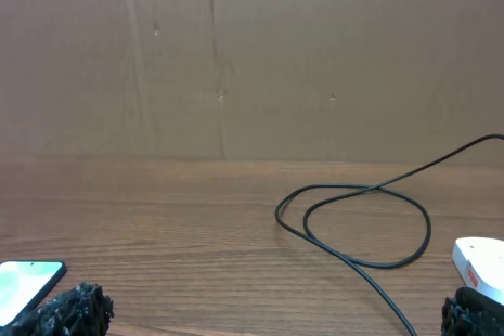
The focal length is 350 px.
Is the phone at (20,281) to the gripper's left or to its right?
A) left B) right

A) left

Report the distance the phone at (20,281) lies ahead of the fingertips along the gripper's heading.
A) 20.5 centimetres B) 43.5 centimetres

A) 20.5 centimetres

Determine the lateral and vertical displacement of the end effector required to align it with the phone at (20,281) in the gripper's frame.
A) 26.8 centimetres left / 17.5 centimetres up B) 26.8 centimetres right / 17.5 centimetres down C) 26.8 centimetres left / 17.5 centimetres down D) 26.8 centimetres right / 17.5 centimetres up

C) 26.8 centimetres left / 17.5 centimetres down

